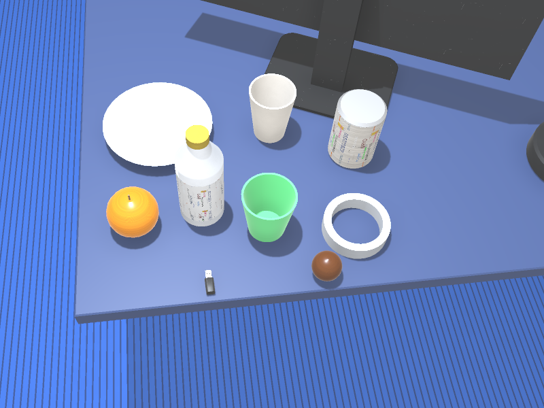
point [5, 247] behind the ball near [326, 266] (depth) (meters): 0.83
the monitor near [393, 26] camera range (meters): 0.93
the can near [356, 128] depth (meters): 0.88
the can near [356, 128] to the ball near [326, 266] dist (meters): 0.21
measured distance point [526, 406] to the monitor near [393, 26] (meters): 1.06
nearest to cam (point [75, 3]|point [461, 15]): point [461, 15]
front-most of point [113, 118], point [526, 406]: point [113, 118]
